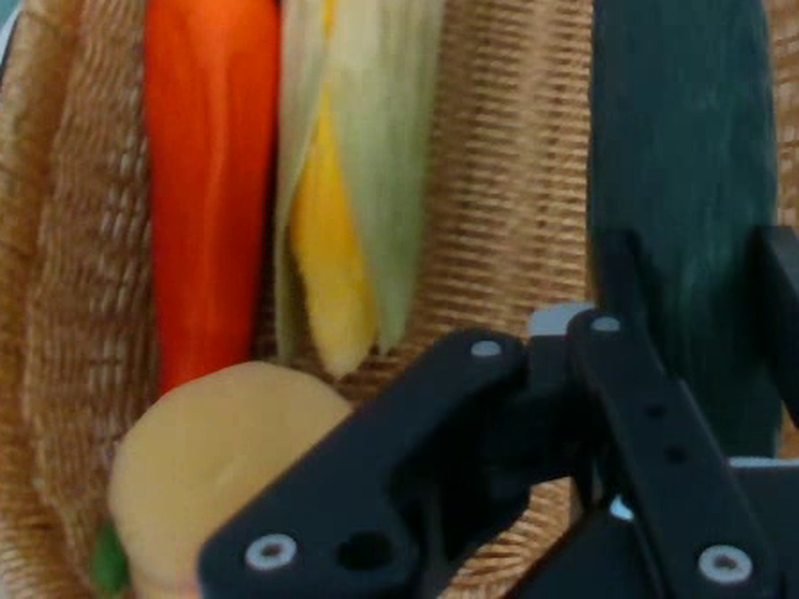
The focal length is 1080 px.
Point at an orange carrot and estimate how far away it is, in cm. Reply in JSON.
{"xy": [210, 17], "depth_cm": 35.5}
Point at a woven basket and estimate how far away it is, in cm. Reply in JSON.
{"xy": [51, 347], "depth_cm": 33.6}
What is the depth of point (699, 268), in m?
0.182
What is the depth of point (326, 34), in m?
0.344
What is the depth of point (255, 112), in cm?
35.6
